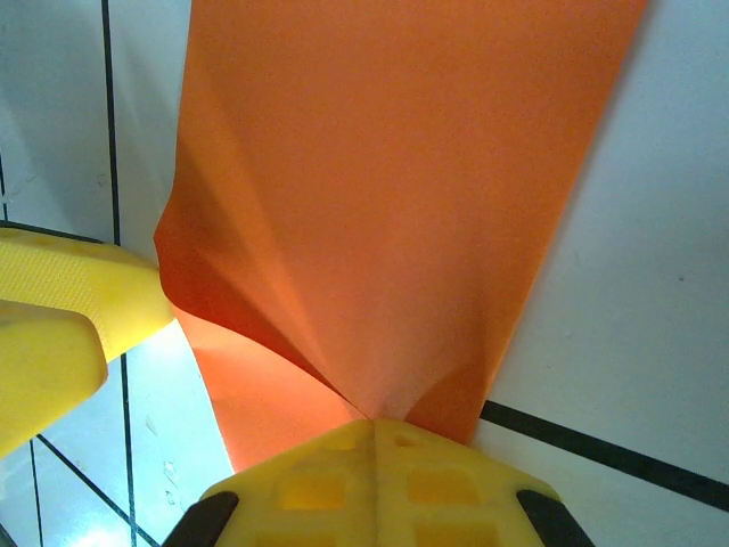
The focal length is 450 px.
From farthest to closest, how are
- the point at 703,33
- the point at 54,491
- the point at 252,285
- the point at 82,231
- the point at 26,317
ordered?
the point at 54,491 > the point at 82,231 > the point at 252,285 > the point at 26,317 > the point at 703,33

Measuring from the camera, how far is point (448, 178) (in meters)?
0.08

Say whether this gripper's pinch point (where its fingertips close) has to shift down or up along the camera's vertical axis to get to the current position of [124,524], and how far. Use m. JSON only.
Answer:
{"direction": "down", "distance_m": 0.064}

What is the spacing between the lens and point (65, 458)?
0.671 ft

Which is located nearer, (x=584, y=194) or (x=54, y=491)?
(x=584, y=194)

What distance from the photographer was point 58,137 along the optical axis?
0.525ft

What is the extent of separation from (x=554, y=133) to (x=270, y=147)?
61 millimetres

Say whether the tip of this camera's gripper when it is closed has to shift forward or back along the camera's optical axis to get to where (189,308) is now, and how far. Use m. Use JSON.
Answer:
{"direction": "forward", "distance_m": 0.029}

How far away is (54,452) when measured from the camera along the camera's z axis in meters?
0.21

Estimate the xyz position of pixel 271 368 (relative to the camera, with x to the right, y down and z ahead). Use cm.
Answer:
(-2.3, 2.2, 11.1)

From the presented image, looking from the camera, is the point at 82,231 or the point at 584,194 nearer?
the point at 584,194

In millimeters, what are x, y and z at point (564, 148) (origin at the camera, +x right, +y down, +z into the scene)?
(30, -19, 66)

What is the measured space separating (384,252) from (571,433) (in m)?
0.04

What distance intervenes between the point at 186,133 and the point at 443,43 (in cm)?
7.4

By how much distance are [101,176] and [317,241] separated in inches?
3.72

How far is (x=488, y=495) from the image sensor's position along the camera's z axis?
0.06 metres

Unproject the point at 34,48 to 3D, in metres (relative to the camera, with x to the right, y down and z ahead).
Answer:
(-0.118, -0.083, 0.160)

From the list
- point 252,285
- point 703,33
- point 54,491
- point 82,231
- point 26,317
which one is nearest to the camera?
point 703,33

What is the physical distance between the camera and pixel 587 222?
0.218 feet

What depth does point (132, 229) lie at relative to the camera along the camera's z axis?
0.14 m

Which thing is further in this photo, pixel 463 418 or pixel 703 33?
pixel 463 418

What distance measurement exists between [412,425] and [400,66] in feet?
0.21

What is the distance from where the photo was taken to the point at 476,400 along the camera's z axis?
0.08 m

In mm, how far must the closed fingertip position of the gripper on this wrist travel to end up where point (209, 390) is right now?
58

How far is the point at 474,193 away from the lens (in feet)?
0.25

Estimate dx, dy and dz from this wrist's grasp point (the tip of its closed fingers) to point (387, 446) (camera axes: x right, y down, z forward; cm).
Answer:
(0.2, -0.6, -1.6)
